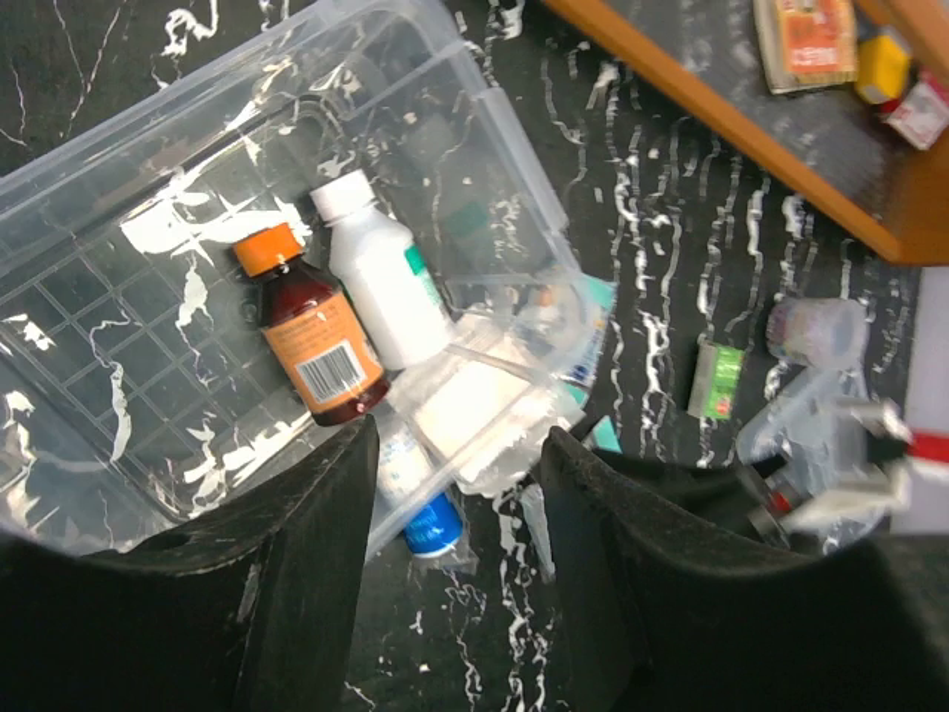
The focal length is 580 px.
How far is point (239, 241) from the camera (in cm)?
29.3
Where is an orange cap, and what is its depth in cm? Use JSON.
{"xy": [269, 248], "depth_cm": 26.7}
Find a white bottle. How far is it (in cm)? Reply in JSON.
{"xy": [377, 260], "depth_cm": 28.4}
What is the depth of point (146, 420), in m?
0.285
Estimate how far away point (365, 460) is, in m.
0.134
